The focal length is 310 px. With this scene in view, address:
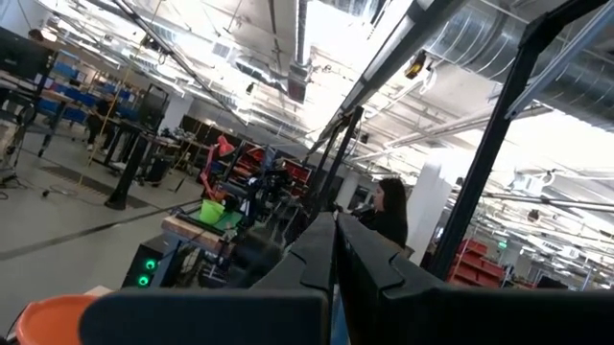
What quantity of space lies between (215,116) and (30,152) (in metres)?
2.722

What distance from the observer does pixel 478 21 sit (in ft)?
7.076

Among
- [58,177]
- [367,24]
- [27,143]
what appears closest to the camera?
[367,24]

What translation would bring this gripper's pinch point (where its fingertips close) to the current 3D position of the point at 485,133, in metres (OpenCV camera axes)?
(0.398, -0.115, 0.602)

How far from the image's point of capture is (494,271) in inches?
204.77

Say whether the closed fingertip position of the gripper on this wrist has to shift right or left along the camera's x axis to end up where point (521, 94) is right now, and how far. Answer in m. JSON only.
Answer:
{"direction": "right", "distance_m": 0.465}

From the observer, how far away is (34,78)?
11.353 ft

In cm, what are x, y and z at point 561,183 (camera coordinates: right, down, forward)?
(374.3, 12.5, 454.8)

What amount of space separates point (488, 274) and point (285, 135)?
167.45 inches

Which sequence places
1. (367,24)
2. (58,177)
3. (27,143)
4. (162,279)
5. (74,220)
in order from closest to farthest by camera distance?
(162,279) < (367,24) < (74,220) < (58,177) < (27,143)

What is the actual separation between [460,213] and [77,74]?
5.932m

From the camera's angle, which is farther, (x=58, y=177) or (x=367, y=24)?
(x=58, y=177)

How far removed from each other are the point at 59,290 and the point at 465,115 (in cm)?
463.8

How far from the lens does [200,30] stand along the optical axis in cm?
517.0

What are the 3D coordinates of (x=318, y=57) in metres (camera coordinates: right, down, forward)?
(0.142, -1.692, 4.440)

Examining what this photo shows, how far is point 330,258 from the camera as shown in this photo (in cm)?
7.2

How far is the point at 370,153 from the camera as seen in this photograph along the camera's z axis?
5.689 meters

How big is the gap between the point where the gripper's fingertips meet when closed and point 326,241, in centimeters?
3.0

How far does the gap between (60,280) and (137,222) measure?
1.581 metres

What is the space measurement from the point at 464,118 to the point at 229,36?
3.806 m

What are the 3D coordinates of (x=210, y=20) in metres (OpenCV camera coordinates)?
(-1.507, -2.368, 4.722)

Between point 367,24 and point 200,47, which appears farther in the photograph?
point 200,47

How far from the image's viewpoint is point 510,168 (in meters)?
5.060

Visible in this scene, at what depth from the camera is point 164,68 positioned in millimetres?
5300

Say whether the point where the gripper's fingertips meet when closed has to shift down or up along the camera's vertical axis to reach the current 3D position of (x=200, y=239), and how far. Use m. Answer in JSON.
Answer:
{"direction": "down", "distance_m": 0.333}

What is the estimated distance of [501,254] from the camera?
211.06 inches
